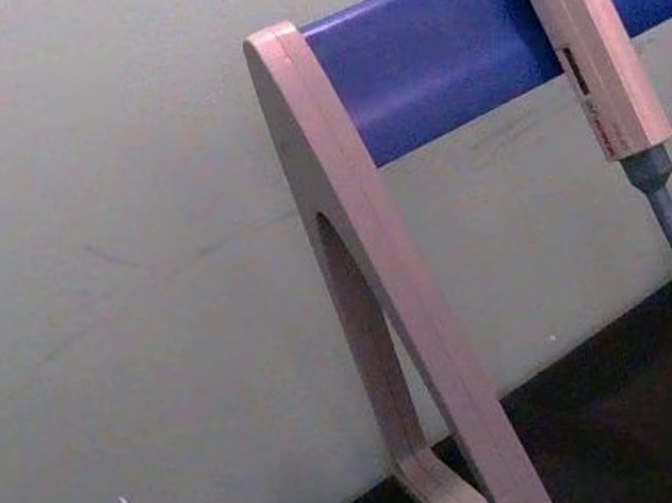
1. What's the distance to the spot at pixel (589, 440) from the camera position? Tell me briefly.
Estimated at 41.3 cm.
2. Estimate how far from the lens the spot at pixel (587, 372) is. Tell me briefly.
Depth: 46.7 cm.
3. Please compare the spot at pixel (570, 176) and the spot at pixel (194, 75) and say which is nearer to the camera. Tell me briefly.
The spot at pixel (194, 75), by the look of it.
4. Estimate the distance that separates the spot at pixel (525, 209) and the spot at pixel (587, 372). Tell me briefly.
Just about 11.5 cm.
5. What's the depth of the spot at pixel (614, 429) in this frame? Tell me briefly.
Estimated at 41.1 cm.
